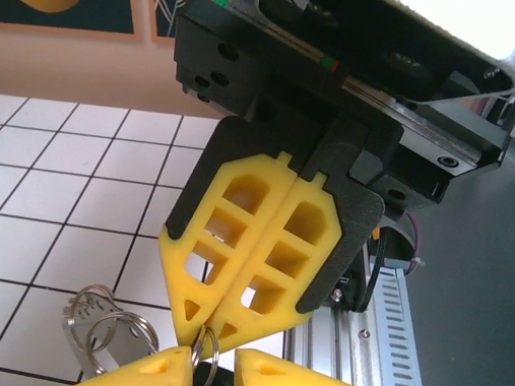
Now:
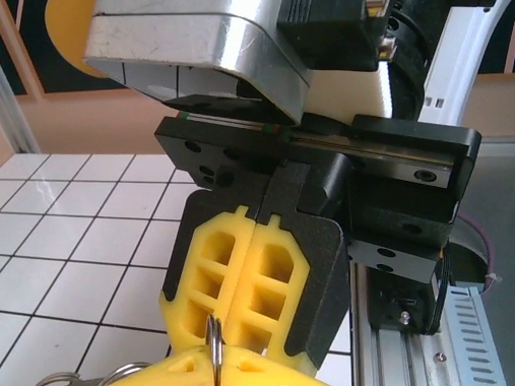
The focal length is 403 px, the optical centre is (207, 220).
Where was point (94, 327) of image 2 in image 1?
[24, 288]
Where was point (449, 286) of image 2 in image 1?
[380, 268]
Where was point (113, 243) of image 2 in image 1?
[48, 198]
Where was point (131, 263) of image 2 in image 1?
[68, 222]
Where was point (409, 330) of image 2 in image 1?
[340, 307]
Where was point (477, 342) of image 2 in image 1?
[398, 321]
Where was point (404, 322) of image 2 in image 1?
[336, 299]
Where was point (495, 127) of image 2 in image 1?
hidden
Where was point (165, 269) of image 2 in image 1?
[104, 231]
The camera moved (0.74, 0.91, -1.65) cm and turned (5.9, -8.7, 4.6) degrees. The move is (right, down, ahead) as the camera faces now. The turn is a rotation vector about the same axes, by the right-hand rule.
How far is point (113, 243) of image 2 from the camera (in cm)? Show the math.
Same point in image 1: (48, 198)
Lens distortion: small
Corrected for the turn = (48, 198) rotated by (-5.9, 8.7, -4.6) degrees = (116, 249)
Shift in y = 249 - 243 = 6 px, too small to triangulate
Estimated depth ≈ 61.5 cm
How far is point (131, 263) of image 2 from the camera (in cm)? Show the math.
Same point in image 1: (68, 222)
Lens distortion: small
Corrected for the turn = (68, 222) rotated by (-5.9, 8.7, -4.6) degrees = (135, 271)
Shift in y = 271 - 263 = 8 px, too small to triangulate
Estimated depth ≈ 57.7 cm
